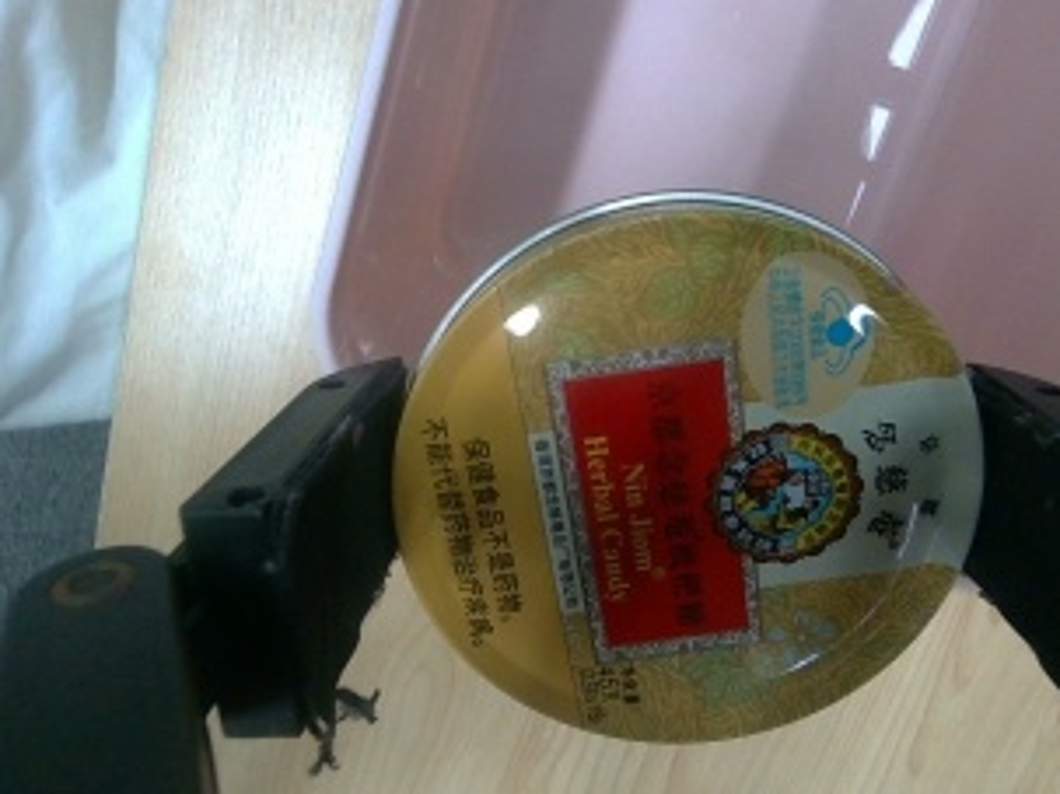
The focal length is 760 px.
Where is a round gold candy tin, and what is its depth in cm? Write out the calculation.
Pixel: (694, 470)
Endpoints: (484, 671), (885, 271)
Size in the image = √((885 − 484)² + (671 − 271)²) = 566 px
Real size ≈ 6.4 cm
Distance = focal length × real size ÷ size in the image = 760 × 6.4 ÷ 566 = 8.6 cm
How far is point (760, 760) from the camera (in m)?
0.331
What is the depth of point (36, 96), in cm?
22.8
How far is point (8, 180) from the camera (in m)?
0.238
